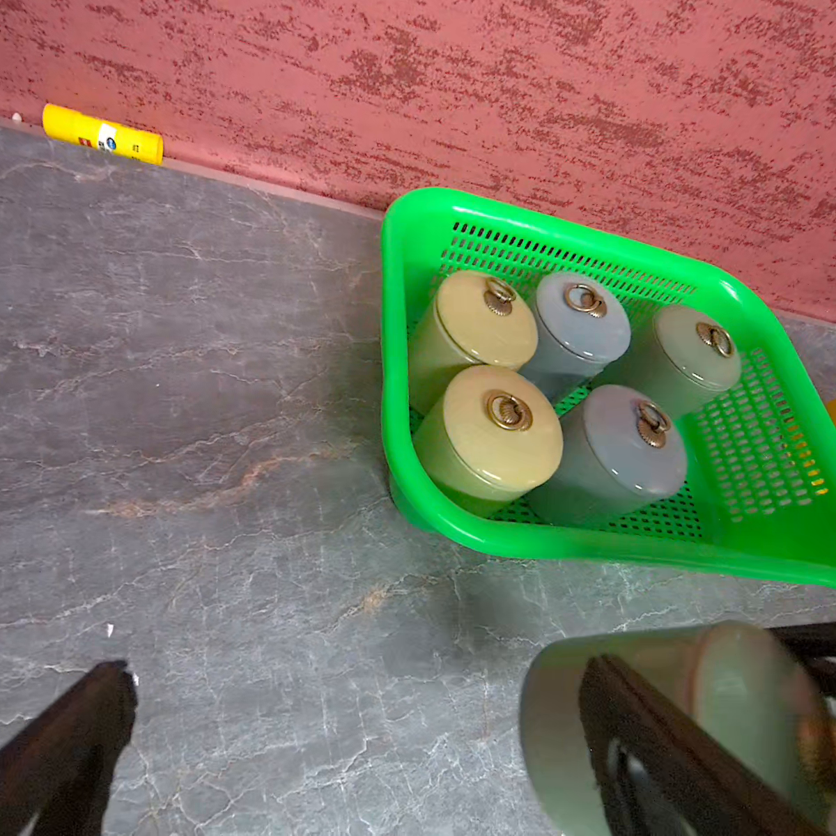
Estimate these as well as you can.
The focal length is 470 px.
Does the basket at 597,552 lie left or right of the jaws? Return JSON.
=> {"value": "right"}
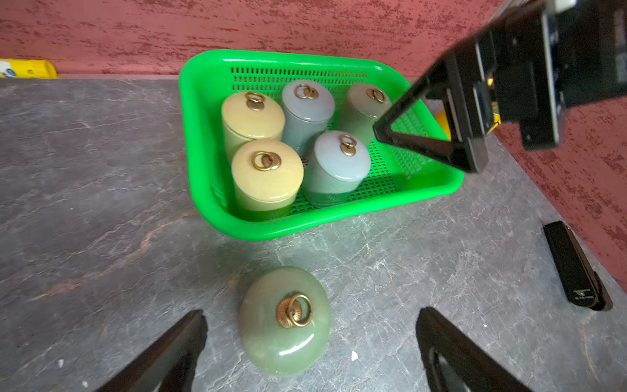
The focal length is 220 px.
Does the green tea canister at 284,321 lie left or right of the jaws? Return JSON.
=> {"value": "left"}
